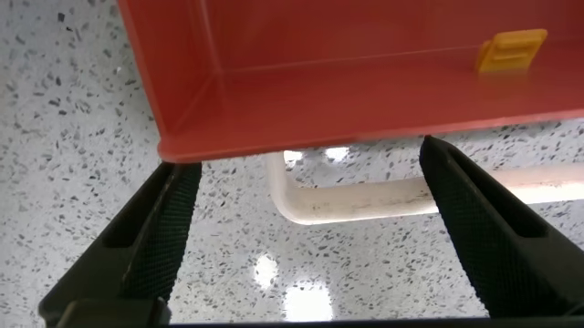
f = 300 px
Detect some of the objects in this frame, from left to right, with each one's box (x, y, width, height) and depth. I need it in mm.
- white tube frame: [266, 152, 318, 73], 148 mm
- yellow plastic clip: [475, 29, 73, 44], 100 mm

